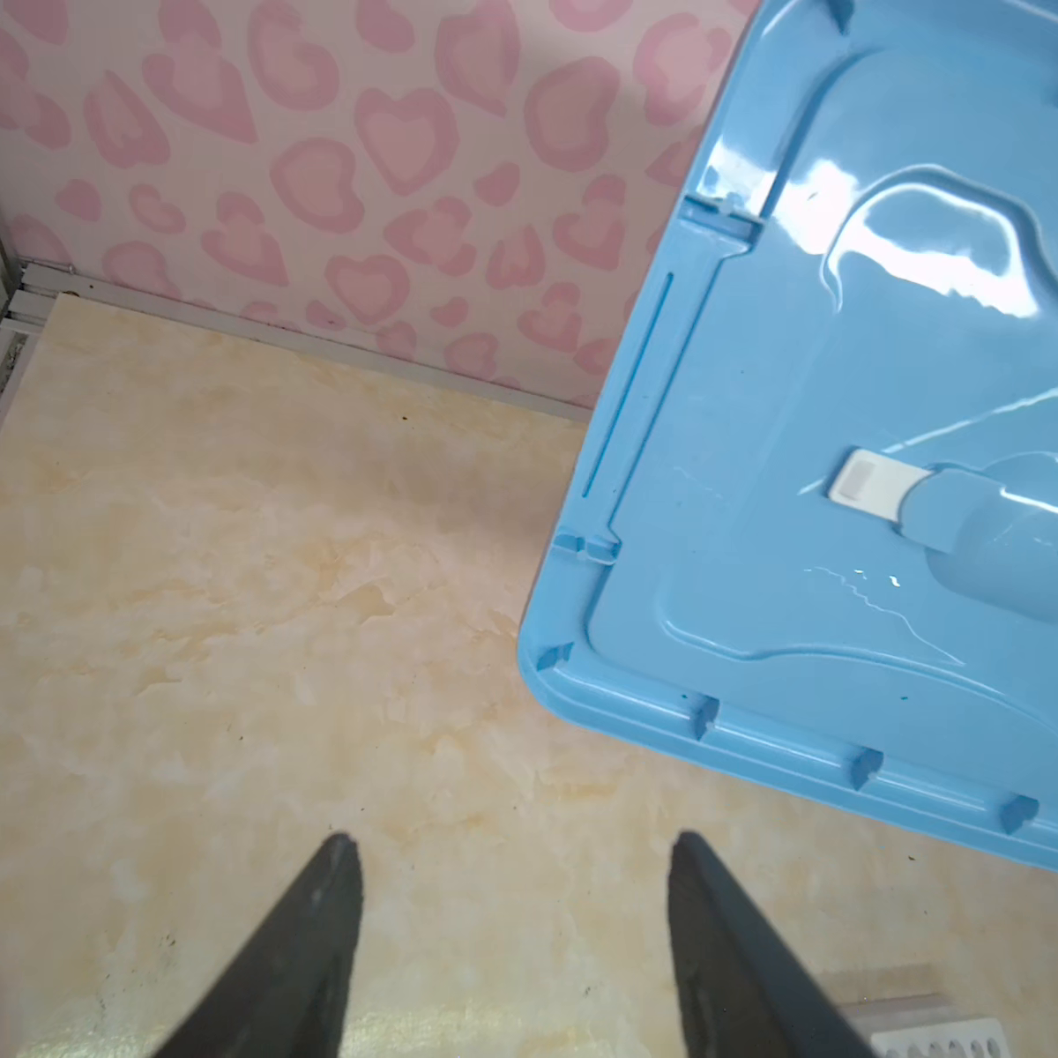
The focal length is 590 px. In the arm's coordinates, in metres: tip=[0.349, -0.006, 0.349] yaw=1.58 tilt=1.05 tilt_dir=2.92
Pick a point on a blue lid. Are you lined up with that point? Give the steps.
Blue lid: at (964, 545)
Spot straight below the gripper: (292, 899)
Gap right in the picture ~ 0.169 m
Gap up in the picture ~ 0.092 m
Picture right, in the arm's axes = (cos(yaw), sin(yaw)) = (cos(1.58), sin(1.58)) = (-0.009, 1.000)
Picture up, in the arm's axes = (-sin(yaw), cos(yaw)) = (-1.000, -0.009)
Move = gap right * picture right + gap up * picture up = 0.169 * (-0.009, 1.000) + 0.092 * (-1.000, -0.009) = (-0.094, 0.168) m
Goal = tip + move = (0.349, -0.006) + (-0.094, 0.168) = (0.255, 0.162) m
Length of the move = sqrt((-0.094)**2 + 0.168**2) = 0.193 m
Lined up (within 0.02 m)? 0.193 >= 0.02, so no
